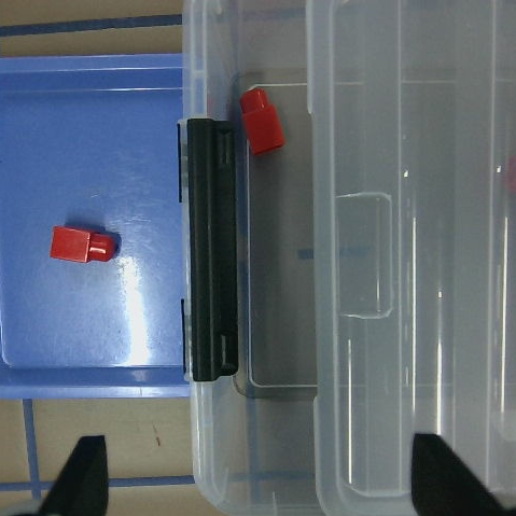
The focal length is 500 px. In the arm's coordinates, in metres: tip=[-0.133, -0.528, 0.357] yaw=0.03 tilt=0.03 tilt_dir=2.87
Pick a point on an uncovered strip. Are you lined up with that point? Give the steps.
Uncovered strip: pixel (281, 215)
Spot straight below the gripper: (245, 283)
Offset right in the picture ≈ 0.038 m
Offset up in the picture ≈ 0.069 m
Picture right, in the arm's axes = (cos(yaw), sin(yaw)) = (cos(0.03), sin(0.03)) = (1.000, 0.030)
Picture up, in the arm's axes = (-sin(yaw), cos(yaw)) = (-0.030, 1.000)
Move = offset right × picture right + offset up × picture up = 0.038 × (1.000, 0.030) + 0.069 × (-0.030, 1.000) = (0.036, 0.070) m
Goal = tip + move = (-0.133, -0.528) + (0.036, 0.070) = (-0.097, -0.458) m
Length of the move = √(0.036² + 0.070²) = 0.079 m
Lined up (within 0.02 m)? 0.079 ≥ 0.02, so no
